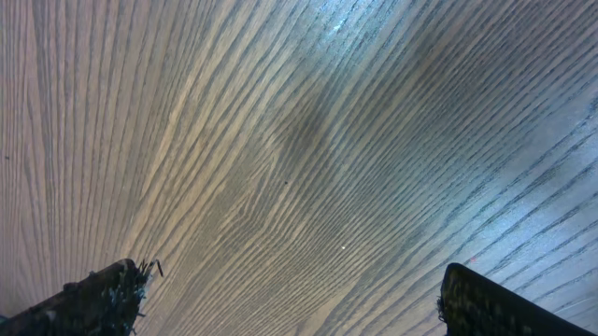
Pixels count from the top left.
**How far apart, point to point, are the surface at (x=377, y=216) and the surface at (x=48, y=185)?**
~30.2 cm

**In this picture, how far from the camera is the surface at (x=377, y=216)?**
Roughly 17.9 cm.

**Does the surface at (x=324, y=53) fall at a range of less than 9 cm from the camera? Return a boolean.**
false

